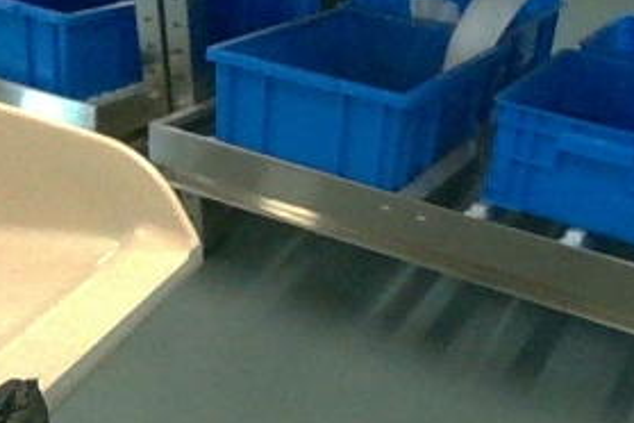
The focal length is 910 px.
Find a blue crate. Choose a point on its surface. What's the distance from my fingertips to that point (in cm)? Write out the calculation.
Where the fingertips would meet: pixel (415, 416), depth ~ 10.1 cm
Blue crate: pixel (344, 89), depth ~ 129.9 cm
Forward = object depth - fingertip depth = 129.9 - 10.1 = 119.8 cm
Right of the fingertips ~ 0.5 cm
Down from the fingertips ~ -19.4 cm
Straight-line distance = sqrt(forward**2 + right**2 + down**2) = sqrt(119.8**2 + 0.5**2 + (-19.4)**2) = 121.4 cm
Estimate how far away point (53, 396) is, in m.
0.224
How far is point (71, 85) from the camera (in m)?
1.595
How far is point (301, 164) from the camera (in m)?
1.399
